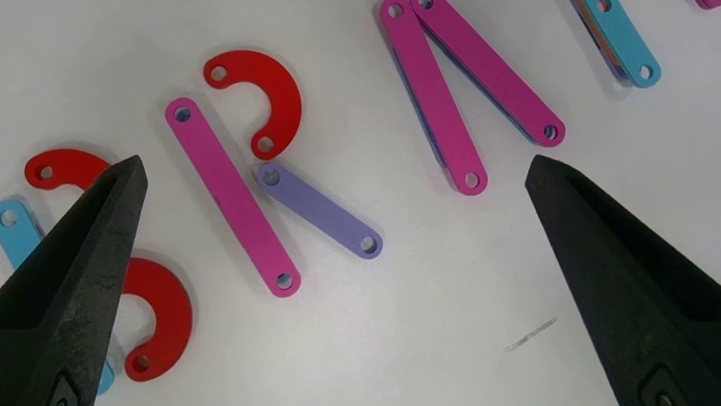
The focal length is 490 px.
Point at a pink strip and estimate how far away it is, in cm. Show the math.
Position in the image: (213, 166)
Edge pixels: (174, 101), (291, 295)
Size in pixels = sqrt((291 - 174)**2 + (295 - 101)**2) = 227 px
True size ~ 13.1 cm
Depth = focal length * true size / size in pixels = 490 * 13.1 / 227 = 28.3 cm
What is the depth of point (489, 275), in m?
0.309
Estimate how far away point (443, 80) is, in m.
0.297
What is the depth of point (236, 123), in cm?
29.6
